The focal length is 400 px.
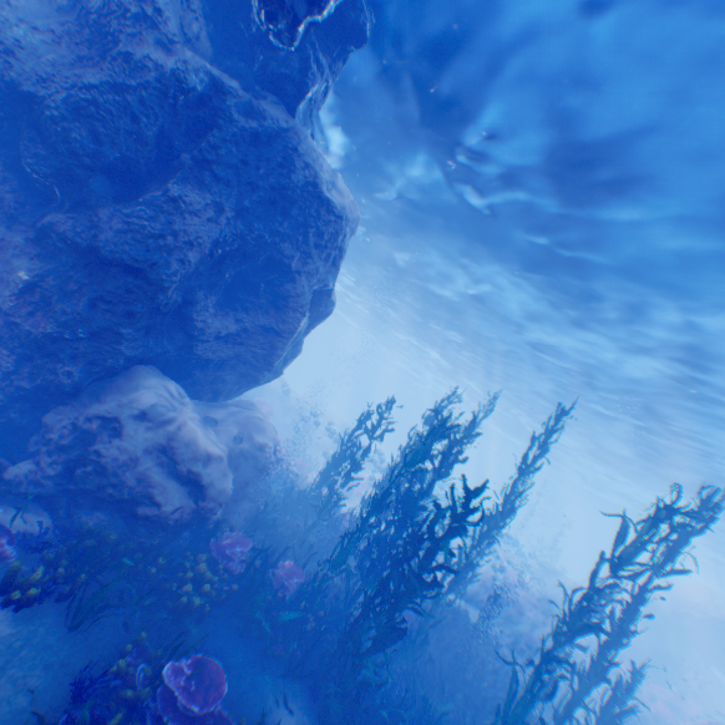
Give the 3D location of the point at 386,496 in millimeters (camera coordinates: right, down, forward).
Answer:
(571, 3180, 9614)

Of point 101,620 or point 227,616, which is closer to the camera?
point 101,620

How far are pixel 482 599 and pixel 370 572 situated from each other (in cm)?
1557

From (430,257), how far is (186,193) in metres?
12.6

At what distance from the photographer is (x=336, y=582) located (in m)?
10.9

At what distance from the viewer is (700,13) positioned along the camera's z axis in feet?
18.2

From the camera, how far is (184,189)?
790cm

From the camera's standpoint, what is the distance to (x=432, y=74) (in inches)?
365

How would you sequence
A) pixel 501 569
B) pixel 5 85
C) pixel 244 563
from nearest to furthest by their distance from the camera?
1. pixel 5 85
2. pixel 244 563
3. pixel 501 569

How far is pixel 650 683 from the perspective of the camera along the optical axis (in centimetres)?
2362

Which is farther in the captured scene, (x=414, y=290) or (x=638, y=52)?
(x=414, y=290)

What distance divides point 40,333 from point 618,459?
32.5 meters

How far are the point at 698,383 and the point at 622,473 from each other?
2094 centimetres

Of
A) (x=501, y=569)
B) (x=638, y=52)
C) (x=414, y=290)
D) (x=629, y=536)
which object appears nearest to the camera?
(x=638, y=52)

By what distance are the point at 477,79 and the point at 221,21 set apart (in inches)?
226

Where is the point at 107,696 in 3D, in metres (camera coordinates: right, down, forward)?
(-3.73, 4.88, 5.93)

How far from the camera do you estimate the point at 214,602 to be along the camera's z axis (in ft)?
27.4

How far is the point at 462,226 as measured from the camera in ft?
47.0

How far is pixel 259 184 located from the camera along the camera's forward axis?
347 inches

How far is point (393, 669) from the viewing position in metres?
10.4

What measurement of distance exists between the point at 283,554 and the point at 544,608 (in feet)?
78.5

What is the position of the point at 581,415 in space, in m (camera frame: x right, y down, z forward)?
(13.49, 3.24, 24.93)

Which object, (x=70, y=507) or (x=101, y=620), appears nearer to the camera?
(x=101, y=620)
